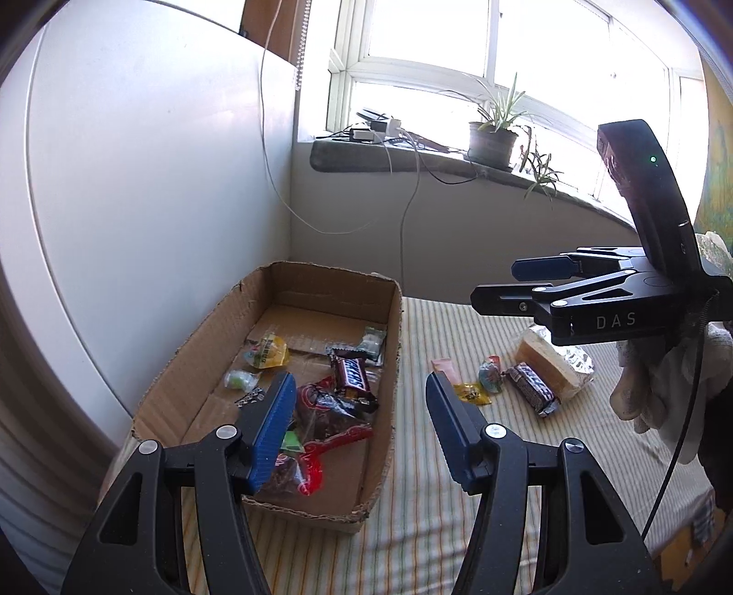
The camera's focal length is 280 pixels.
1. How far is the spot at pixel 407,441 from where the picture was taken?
219 millimetres
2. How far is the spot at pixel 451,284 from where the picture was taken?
757 millimetres
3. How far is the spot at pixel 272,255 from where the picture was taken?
617 millimetres
